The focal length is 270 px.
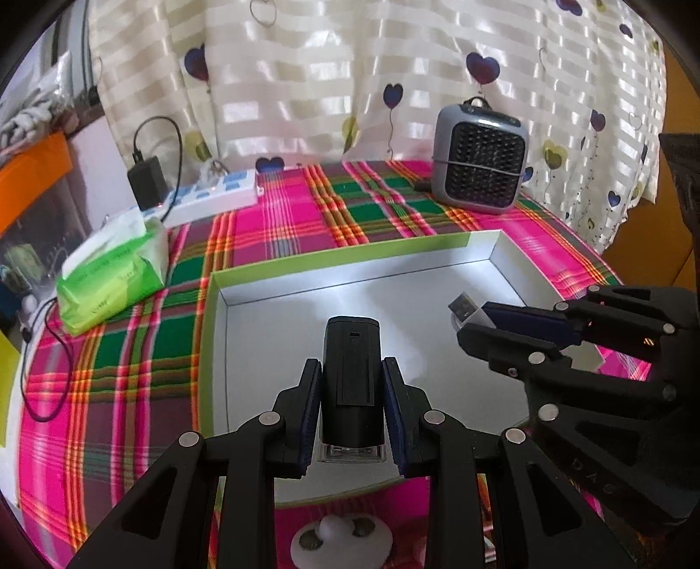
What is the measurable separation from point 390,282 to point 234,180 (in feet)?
0.829

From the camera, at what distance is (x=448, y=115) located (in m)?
0.232

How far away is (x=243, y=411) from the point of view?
0.138 meters

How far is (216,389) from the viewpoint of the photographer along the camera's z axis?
131mm

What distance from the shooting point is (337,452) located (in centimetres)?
9.4

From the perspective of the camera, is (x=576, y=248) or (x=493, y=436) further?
(x=576, y=248)

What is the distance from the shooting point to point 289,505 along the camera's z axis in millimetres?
82

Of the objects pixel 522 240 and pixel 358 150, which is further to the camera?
pixel 358 150

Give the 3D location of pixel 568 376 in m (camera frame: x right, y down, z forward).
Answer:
(0.077, 0.028, 0.069)

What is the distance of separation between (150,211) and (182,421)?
28.7 cm

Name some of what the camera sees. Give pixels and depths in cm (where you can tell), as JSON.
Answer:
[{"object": "plaid cloth", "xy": [280, 219], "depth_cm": 28.5}, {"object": "grey mini fan", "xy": [478, 163], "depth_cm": 25.7}, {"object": "green tissue pack", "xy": [113, 276]}, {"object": "white power strip", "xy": [209, 197], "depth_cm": 28.3}]

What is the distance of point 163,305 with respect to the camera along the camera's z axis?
19.3cm

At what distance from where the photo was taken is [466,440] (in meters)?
0.065

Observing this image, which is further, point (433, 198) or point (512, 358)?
point (433, 198)

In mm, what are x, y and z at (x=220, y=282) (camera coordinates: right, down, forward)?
(-91, -11, 173)

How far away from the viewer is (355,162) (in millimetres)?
415

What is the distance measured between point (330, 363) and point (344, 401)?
18 mm

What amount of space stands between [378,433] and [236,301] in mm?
142
